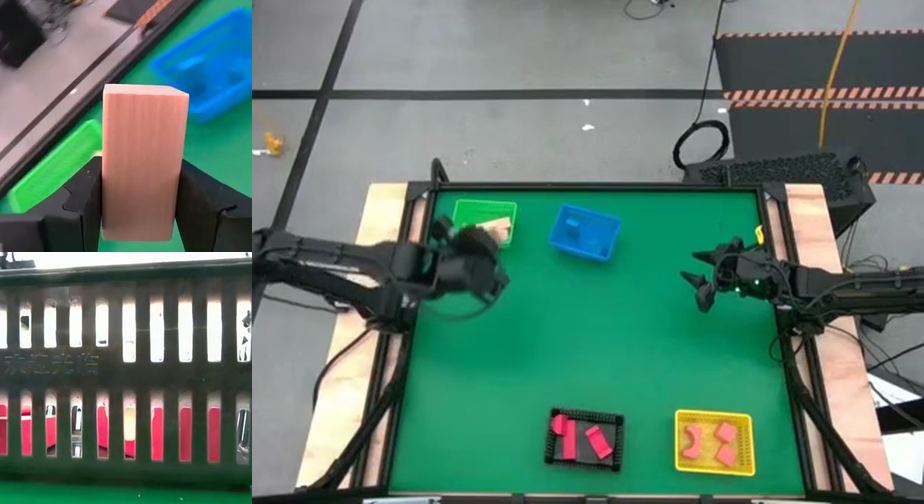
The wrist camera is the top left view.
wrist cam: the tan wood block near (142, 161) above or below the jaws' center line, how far up 1.6 centimeters
